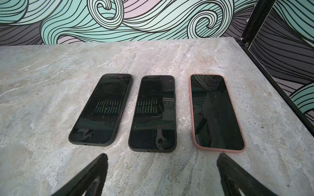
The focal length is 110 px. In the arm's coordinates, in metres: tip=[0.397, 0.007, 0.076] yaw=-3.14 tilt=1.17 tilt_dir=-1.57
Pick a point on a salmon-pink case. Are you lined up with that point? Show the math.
Salmon-pink case: at (217, 112)
Spot straight below the gripper: (161, 173)
Error right in the picture ≈ 0.098 m
Error up in the picture ≈ 0.081 m
Picture right, in the arm's axes = (cos(yaw), sin(yaw)) = (cos(-3.14), sin(-3.14)) = (-1.000, -0.002)
Picture up, in the arm's axes = (-sin(yaw), cos(yaw)) = (0.002, -1.000)
Move = error right × picture right + error up × picture up = 0.098 × (-1.000, -0.002) + 0.081 × (0.002, -1.000) = (-0.098, -0.081) m
Target = tip + move = (0.397, 0.007) + (-0.098, -0.081) = (0.299, -0.074) m
Length of the move = √((-0.098)² + (-0.081)²) = 0.127 m
Lined up (within 0.02 m)? 0.127 ≥ 0.02, so no
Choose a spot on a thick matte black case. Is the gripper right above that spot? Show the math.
Thick matte black case: at (101, 110)
Spot straight below the gripper: (161, 173)
Error right in the picture ≈ -0.111 m
Error up in the picture ≈ 0.092 m
Picture right, in the arm's axes = (cos(yaw), sin(yaw)) = (cos(-3.14), sin(-3.14)) = (-1.000, -0.002)
Picture up, in the arm's axes = (-sin(yaw), cos(yaw)) = (0.002, -1.000)
Move = error right × picture right + error up × picture up = -0.111 × (-1.000, -0.002) + 0.092 × (0.002, -1.000) = (0.111, -0.092) m
Target = tip + move = (0.397, 0.007) + (0.111, -0.092) = (0.508, -0.085) m
Length of the move = √(0.111² + (-0.092)²) = 0.144 m
Lined up (within 0.02 m)? 0.144 ≥ 0.02, so no
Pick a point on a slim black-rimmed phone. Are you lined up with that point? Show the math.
Slim black-rimmed phone: at (153, 113)
Spot straight below the gripper: (161, 173)
Error right in the picture ≈ -0.014 m
Error up in the picture ≈ 0.084 m
Picture right, in the arm's axes = (cos(yaw), sin(yaw)) = (cos(-3.14), sin(-3.14)) = (-1.000, -0.002)
Picture up, in the arm's axes = (-sin(yaw), cos(yaw)) = (0.002, -1.000)
Move = error right × picture right + error up × picture up = -0.014 × (-1.000, -0.002) + 0.084 × (0.002, -1.000) = (0.014, -0.084) m
Target = tip + move = (0.397, 0.007) + (0.014, -0.084) = (0.411, -0.077) m
Length of the move = √(0.014² + (-0.084)²) = 0.085 m
Lined up (within 0.02 m)? 0.085 ≥ 0.02, so no
